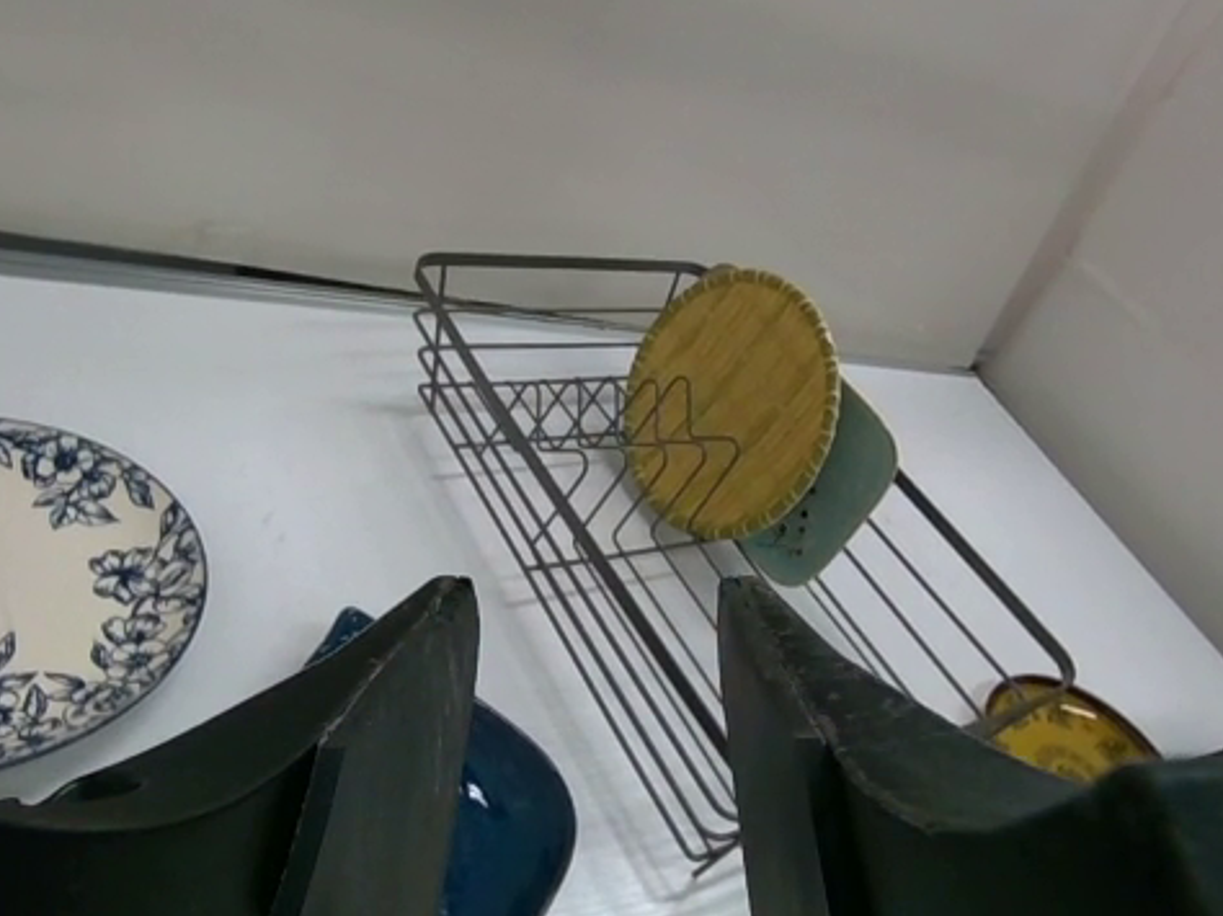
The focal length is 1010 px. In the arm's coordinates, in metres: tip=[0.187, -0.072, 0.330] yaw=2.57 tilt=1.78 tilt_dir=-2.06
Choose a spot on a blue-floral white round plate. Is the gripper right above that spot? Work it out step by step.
Blue-floral white round plate: pixel (1, 581)
Where the gripper would land: below the picture
Error right in the picture ≈ -0.198 m
Error up in the picture ≈ 0.238 m
Picture right, in the arm's axes = (cos(yaw), sin(yaw)) = (cos(2.57), sin(2.57)) = (-0.841, 0.541)
Picture up, in the arm's axes = (-sin(yaw), cos(yaw)) = (-0.541, -0.841)
Move = error right × picture right + error up × picture up = -0.198 × (-0.841, 0.541) + 0.238 × (-0.541, -0.841) = (0.038, -0.307) m
Target = tip + move = (0.187, -0.072) + (0.038, -0.307) = (0.225, -0.379) m
Distance to move = √(0.038² + (-0.307)²) = 0.309 m
Lined up (within 0.02 m)? 0.309 ≥ 0.02, so no
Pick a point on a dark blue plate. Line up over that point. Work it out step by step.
Dark blue plate: pixel (517, 826)
Where the gripper would land: below the picture
Error right in the picture ≈ 0.059 m
Error up in the picture ≈ 0.152 m
Picture right, in the arm's axes = (cos(yaw), sin(yaw)) = (cos(2.57), sin(2.57)) = (-0.841, 0.541)
Picture up, in the arm's axes = (-sin(yaw), cos(yaw)) = (-0.541, -0.841)
Move = error right × picture right + error up × picture up = 0.059 × (-0.841, 0.541) + 0.152 × (-0.541, -0.841) = (-0.132, -0.096) m
Target = tip + move = (0.187, -0.072) + (-0.132, -0.096) = (0.055, -0.168) m
Distance to move = √((-0.132)² + (-0.096)²) = 0.163 m
Lined up before the move (within 0.02 m)? 0.163 ≥ 0.02, so no
